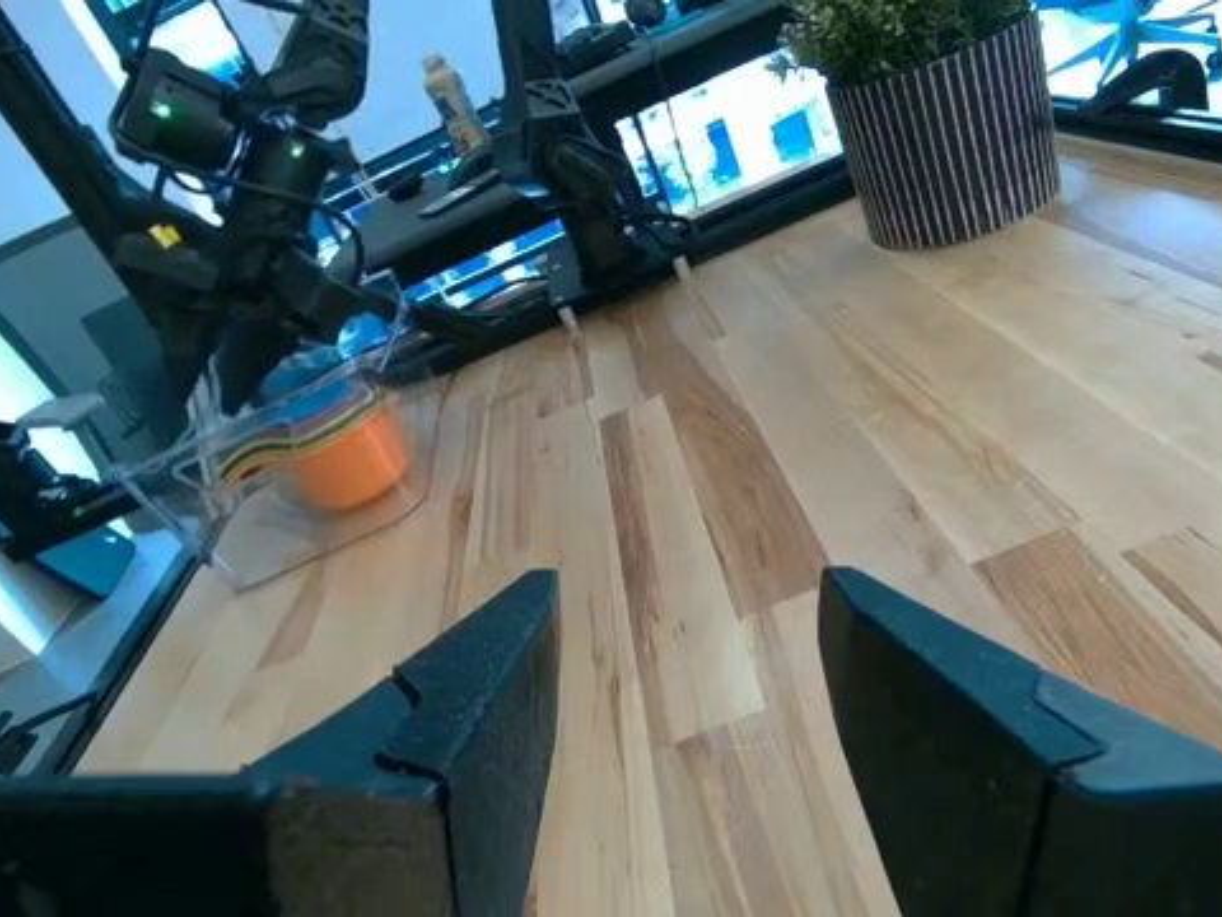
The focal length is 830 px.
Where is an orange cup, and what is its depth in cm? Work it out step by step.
Position in the image: (355, 467)
Edge pixels: (305, 495), (403, 434)
Apparent size = sqrt((403 - 305)^2 + (495 - 434)^2) = 115 px
True size ≈ 7.1 cm
Depth = focal length * true size / apparent size = 830 * 7.1 / 115 = 51.2 cm
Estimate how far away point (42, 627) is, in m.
2.641
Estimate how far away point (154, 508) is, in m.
0.506
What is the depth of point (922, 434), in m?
0.386
